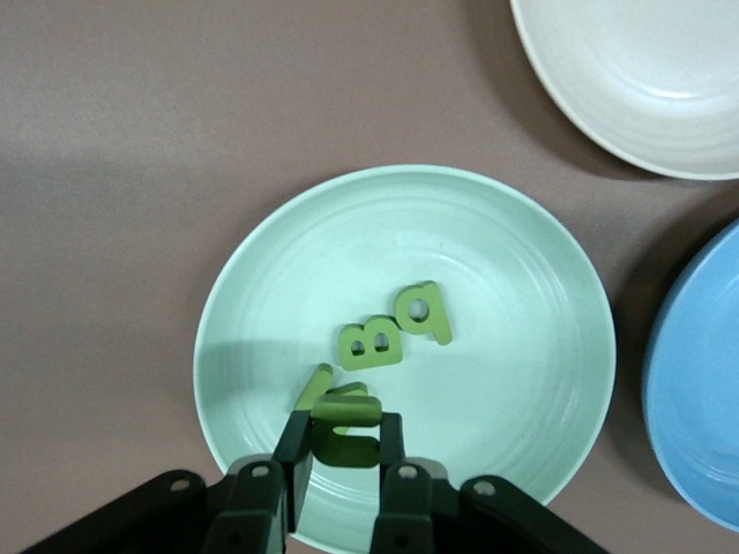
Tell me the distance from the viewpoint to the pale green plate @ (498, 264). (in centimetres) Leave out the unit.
21.8
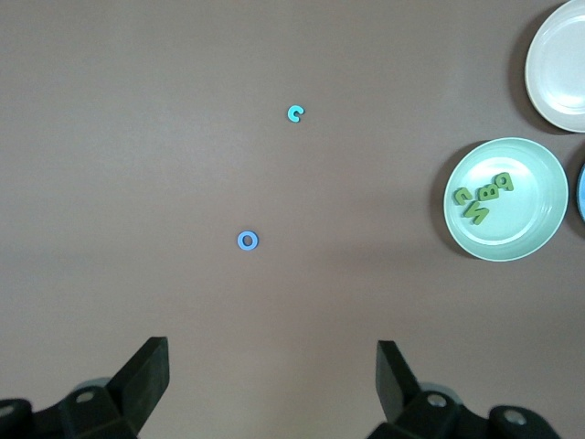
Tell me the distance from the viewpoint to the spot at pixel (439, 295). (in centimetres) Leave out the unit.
60.9
